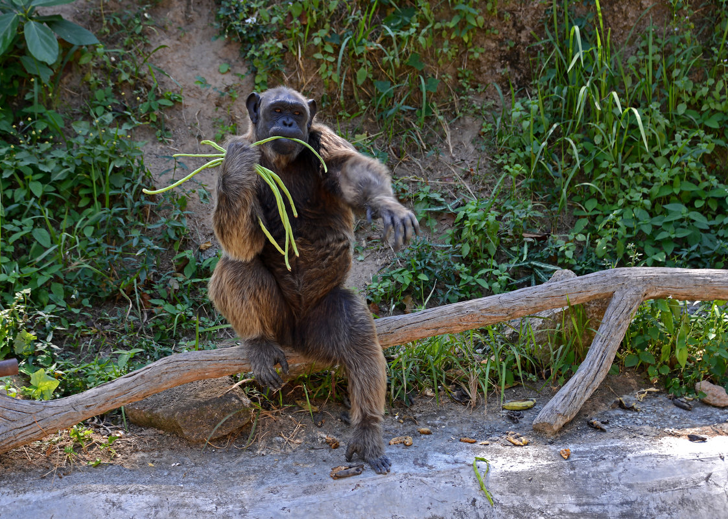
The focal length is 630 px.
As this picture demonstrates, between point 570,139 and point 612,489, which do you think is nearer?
point 612,489

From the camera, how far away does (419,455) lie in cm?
420

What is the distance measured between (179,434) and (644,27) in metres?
6.37

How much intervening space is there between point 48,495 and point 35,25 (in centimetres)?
446

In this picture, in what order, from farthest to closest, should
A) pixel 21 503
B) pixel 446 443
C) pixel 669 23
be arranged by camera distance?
1. pixel 669 23
2. pixel 446 443
3. pixel 21 503

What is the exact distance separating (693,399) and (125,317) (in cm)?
468

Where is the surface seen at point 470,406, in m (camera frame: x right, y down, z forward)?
(0.82, 1.13, 4.83)

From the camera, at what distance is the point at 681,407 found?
4.61m

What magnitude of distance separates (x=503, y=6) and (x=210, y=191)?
386cm

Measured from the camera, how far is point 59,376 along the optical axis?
469 cm

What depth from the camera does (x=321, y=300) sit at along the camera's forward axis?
442cm

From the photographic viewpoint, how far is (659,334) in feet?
15.8

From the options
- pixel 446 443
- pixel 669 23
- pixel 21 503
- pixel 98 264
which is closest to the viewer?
pixel 21 503

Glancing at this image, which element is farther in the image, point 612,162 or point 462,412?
point 612,162

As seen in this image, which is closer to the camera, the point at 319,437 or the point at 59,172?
the point at 319,437

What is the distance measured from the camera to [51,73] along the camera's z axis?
6.20m

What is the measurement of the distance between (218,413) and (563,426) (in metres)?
2.40

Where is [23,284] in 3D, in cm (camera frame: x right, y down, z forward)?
(-293, 21, 541)

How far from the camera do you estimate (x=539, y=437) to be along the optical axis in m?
4.31

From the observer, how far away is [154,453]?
4.24 m

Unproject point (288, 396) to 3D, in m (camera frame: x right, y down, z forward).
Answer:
(-0.59, 1.07, 4.89)

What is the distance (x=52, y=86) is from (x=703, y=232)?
261 inches

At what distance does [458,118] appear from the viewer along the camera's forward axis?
282 inches
